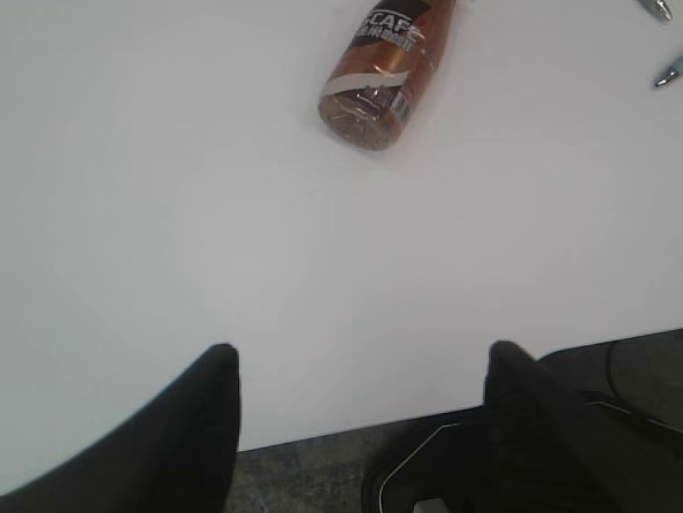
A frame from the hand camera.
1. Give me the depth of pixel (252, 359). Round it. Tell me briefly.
36 cm or so.
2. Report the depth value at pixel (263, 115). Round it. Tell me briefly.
Looks like 39 cm.
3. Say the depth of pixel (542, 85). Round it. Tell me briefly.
Maybe 40 cm.
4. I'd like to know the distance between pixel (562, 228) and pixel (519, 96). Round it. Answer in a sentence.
They're about 10 cm apart.
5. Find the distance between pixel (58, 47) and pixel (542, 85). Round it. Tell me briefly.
approx 35 cm
